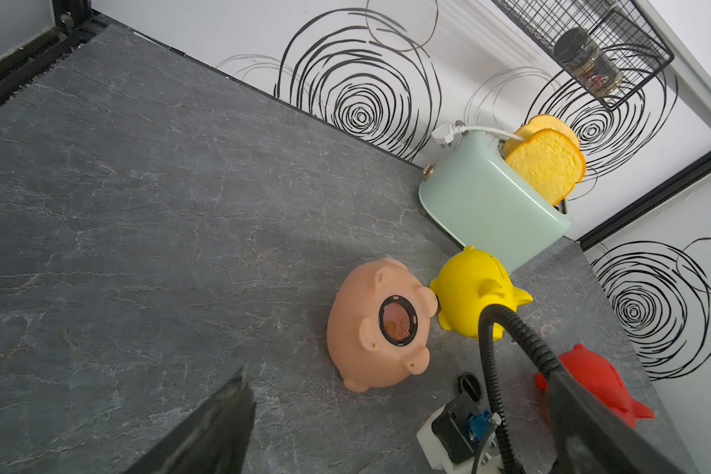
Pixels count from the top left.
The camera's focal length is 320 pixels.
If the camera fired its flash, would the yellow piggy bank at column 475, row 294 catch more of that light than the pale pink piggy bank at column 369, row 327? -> no
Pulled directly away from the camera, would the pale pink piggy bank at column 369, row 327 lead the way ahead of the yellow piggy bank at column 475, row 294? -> no
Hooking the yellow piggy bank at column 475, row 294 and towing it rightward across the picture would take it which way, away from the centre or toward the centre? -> away from the centre
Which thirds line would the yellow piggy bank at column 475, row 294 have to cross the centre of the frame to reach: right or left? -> left
